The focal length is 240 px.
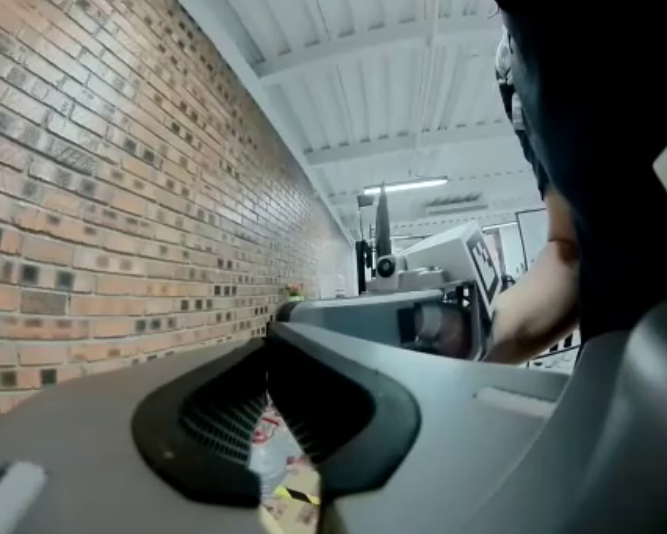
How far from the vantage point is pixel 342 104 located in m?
2.129

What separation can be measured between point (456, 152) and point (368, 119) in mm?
1824

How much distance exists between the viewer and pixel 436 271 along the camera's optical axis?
185 millimetres

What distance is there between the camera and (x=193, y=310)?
825 mm

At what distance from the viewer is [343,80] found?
5.895ft

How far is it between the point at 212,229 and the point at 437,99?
2.771m

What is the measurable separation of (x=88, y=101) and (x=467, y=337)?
2.899ft

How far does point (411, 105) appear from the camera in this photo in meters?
2.302

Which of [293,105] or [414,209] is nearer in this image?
[293,105]

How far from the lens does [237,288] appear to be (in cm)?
115.2

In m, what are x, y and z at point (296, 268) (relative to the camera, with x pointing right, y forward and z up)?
(-0.328, 2.155, -0.019)

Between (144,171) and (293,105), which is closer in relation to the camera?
(144,171)

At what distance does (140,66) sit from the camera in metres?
0.433

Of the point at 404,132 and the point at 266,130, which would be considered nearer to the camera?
the point at 266,130

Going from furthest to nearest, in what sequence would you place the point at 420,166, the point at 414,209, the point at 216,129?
the point at 414,209
the point at 420,166
the point at 216,129

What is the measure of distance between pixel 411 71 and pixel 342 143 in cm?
130.9

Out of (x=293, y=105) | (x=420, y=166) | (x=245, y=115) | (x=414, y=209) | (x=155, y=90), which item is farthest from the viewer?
(x=414, y=209)

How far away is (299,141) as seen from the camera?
8.904ft

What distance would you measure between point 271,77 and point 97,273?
1.876m

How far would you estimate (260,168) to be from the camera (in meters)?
1.445

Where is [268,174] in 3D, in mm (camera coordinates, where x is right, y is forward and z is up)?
(-458, 1579, 669)

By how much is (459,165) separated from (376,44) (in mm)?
3158

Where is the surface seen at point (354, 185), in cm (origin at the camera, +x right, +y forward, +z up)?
(42.3, 417.9, 145.1)
